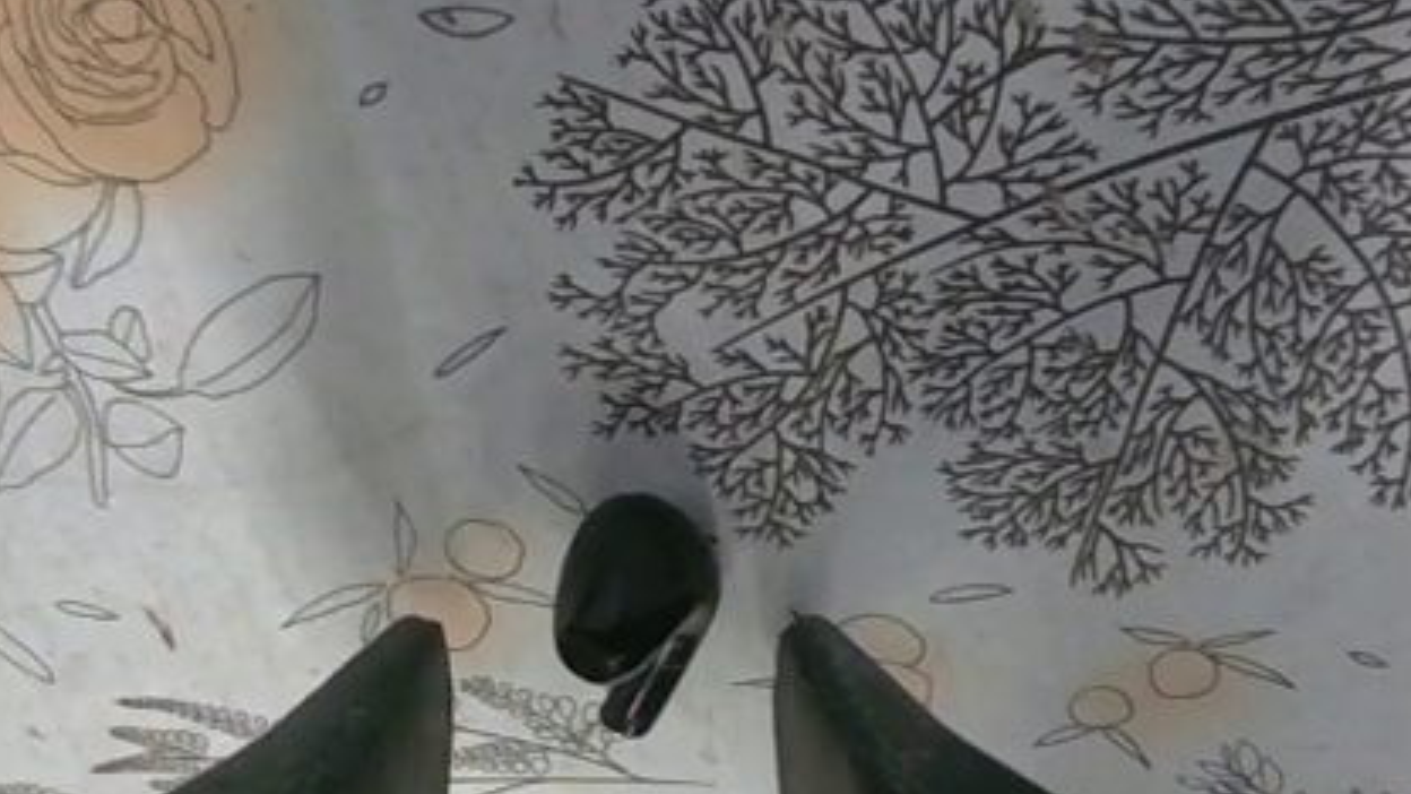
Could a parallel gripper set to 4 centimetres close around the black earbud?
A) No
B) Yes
B
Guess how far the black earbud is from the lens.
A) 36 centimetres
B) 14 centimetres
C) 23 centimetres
B
